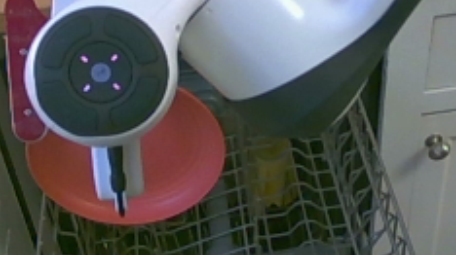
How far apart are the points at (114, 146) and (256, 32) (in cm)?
16.8
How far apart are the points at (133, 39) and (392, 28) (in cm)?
15.5
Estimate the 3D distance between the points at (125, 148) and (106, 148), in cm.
2.1
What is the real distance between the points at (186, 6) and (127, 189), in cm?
20.7
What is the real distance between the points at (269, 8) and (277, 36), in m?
0.017
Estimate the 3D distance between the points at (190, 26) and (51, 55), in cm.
8.8
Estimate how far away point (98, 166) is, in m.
0.565
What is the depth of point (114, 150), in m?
0.552
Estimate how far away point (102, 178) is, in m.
0.566
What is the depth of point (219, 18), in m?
0.449
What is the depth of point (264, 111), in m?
0.470
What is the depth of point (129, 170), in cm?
57.1
